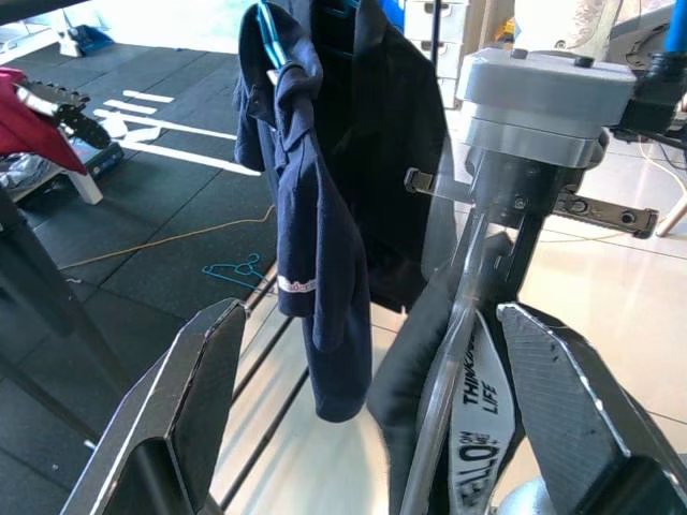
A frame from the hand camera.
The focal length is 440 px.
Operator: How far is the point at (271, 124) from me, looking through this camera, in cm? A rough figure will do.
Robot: 60
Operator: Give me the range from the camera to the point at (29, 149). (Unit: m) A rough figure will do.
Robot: 1.17
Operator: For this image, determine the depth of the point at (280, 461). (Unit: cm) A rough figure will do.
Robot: 92
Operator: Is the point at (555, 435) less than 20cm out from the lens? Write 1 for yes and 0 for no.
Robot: 1
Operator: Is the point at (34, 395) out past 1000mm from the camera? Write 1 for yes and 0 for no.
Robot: 0
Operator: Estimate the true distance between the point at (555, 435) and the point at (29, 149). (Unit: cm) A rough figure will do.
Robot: 144
